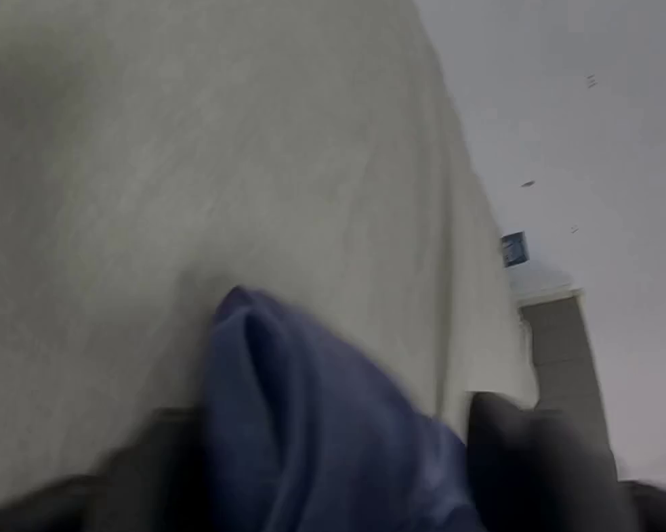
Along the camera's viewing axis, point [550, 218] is 1322 mm out.
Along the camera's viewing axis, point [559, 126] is 1055 mm out.
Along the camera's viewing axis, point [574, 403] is 1146 mm out.
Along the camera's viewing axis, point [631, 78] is 864 mm out.
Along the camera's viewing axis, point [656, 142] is 982 mm out.
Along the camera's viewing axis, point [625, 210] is 1206 mm out.
